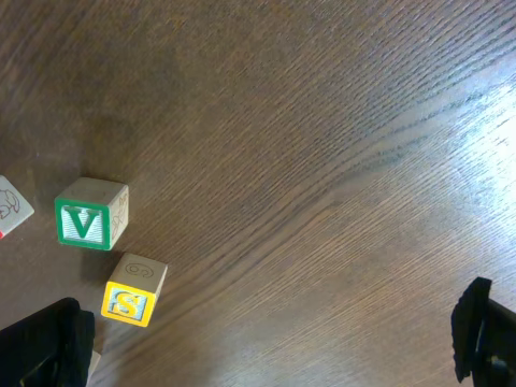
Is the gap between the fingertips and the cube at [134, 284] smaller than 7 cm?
no

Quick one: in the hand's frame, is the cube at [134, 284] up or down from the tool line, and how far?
down: 6.9 cm

